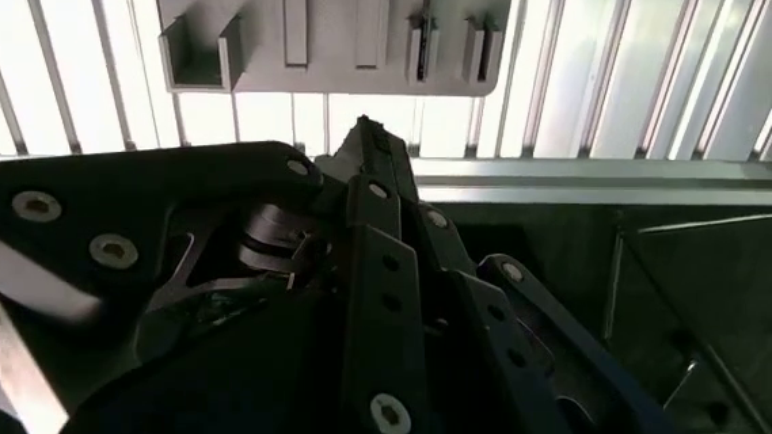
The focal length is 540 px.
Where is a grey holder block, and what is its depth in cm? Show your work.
Pixel: (200, 69)
Edges: (163, 53), (242, 53)
Apparent size = 242 − 163 = 79 px
Real size ≈ 4.5 cm
Depth = focal length × real size ÷ apparent size = 540 × 4.5 ÷ 79 = 30.8 cm
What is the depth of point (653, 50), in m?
0.33
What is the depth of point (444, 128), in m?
0.37
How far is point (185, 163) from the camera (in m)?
0.10
